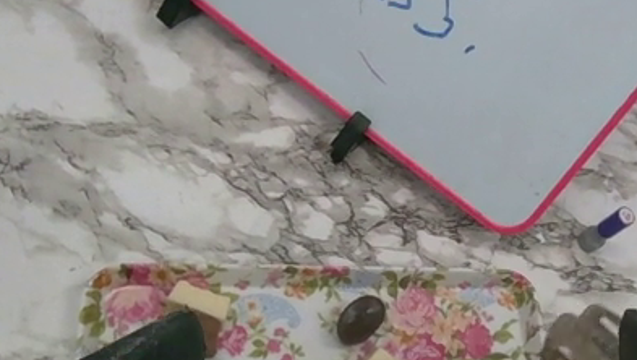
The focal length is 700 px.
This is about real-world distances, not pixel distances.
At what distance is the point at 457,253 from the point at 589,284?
0.11 metres

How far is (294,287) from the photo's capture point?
1.528ft

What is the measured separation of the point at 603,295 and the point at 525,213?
0.350 ft

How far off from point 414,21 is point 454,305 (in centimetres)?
19.5

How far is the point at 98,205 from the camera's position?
1.552 feet

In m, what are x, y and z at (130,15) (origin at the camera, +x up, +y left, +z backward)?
(0.115, 0.129, -0.538)

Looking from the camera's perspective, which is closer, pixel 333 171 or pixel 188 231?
pixel 188 231

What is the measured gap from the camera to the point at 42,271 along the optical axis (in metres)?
0.45

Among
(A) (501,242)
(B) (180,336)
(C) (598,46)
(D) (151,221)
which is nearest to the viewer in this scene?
(B) (180,336)

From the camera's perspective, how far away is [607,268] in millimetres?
518

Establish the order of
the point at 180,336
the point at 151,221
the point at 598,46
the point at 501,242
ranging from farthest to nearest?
the point at 501,242, the point at 151,221, the point at 598,46, the point at 180,336

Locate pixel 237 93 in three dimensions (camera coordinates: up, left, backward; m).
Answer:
(0.061, 0.055, -0.527)

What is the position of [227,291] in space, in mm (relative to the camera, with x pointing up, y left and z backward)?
(-71, 56, -459)

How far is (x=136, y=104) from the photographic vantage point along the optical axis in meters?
0.51

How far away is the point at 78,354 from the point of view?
42.2 cm

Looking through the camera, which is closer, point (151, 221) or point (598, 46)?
point (598, 46)

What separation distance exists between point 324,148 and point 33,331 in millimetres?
220

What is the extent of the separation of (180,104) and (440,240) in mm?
205

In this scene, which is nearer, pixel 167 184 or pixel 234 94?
pixel 167 184

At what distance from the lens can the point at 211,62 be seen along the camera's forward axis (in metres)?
0.53

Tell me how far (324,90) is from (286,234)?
0.342ft

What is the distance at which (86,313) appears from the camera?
1.406ft

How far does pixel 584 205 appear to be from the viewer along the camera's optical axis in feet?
1.77
